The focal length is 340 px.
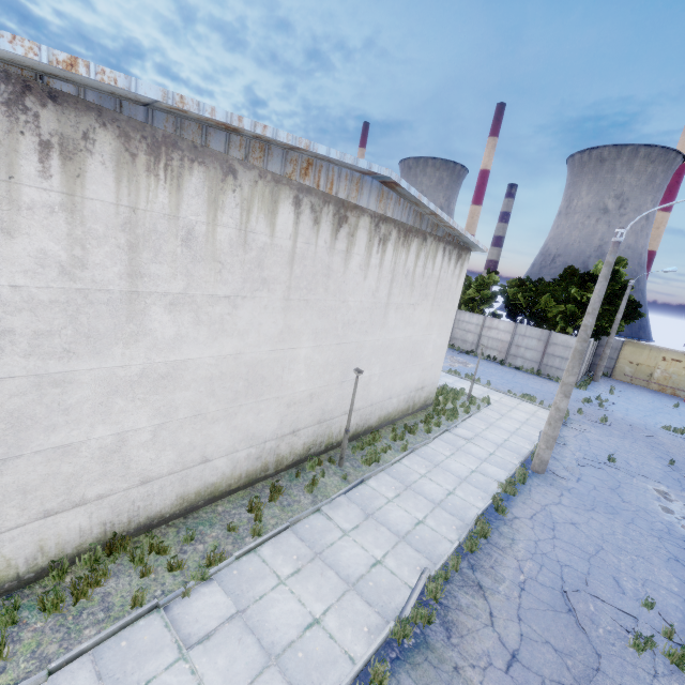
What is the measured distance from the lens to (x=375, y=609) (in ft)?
22.1

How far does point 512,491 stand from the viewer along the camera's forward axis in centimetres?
1123

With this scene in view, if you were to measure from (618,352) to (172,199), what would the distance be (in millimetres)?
39558

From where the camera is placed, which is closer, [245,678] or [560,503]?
[245,678]

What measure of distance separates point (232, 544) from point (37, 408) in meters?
4.72

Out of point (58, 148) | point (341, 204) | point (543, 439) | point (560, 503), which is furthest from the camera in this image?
point (543, 439)

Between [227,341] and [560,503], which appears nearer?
[227,341]

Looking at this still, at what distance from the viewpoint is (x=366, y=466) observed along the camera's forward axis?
11453 mm

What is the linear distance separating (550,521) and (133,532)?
11.2 metres

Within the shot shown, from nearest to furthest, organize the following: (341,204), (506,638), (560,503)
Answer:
(506,638), (341,204), (560,503)

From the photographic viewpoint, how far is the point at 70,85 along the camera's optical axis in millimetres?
4691

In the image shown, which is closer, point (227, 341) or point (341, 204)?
point (227, 341)

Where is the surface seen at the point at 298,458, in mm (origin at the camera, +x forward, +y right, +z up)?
(10742, -1393, -3642)

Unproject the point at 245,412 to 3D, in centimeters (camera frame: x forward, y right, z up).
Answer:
(863, -244, -177)

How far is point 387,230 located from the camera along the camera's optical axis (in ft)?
35.7

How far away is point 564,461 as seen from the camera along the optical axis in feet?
46.8

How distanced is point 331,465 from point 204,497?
160 inches

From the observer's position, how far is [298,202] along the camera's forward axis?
802cm

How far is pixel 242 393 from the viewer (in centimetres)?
839

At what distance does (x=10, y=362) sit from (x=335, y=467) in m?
8.51

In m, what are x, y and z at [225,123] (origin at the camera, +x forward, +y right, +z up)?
(5.82, -1.99, 3.72)

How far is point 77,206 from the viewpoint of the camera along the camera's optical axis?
16.8 feet

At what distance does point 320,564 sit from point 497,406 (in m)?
15.2
